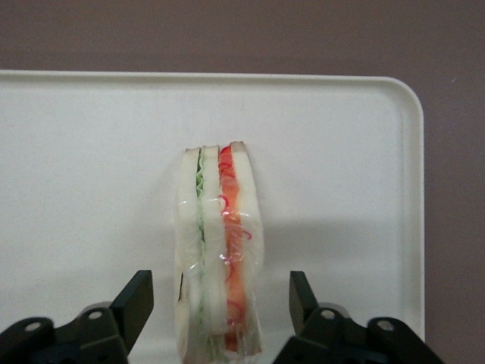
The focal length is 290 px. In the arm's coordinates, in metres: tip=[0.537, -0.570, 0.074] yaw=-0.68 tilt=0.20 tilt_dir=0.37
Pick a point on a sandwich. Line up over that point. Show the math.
Sandwich: at (218, 265)
Spot straight below the gripper: (222, 280)
Offset right in the picture ≈ -0.002 m
Offset up in the picture ≈ 0.012 m
Picture right, in the arm's axes = (cos(yaw), sin(yaw)) = (cos(-0.68), sin(-0.68)) = (0.778, -0.629)
Picture up, in the arm's axes = (-sin(yaw), cos(yaw)) = (0.629, 0.778)
Move = offset right × picture right + offset up × picture up = -0.002 × (0.778, -0.629) + 0.012 × (0.629, 0.778) = (0.006, 0.011) m
Goal = tip + move = (0.537, -0.570) + (0.006, 0.011) = (0.543, -0.559) m
Length of the move = √(0.006² + 0.011²) = 0.013 m
Already lined up (within 0.02 m)? 0.013 < 0.02, so yes
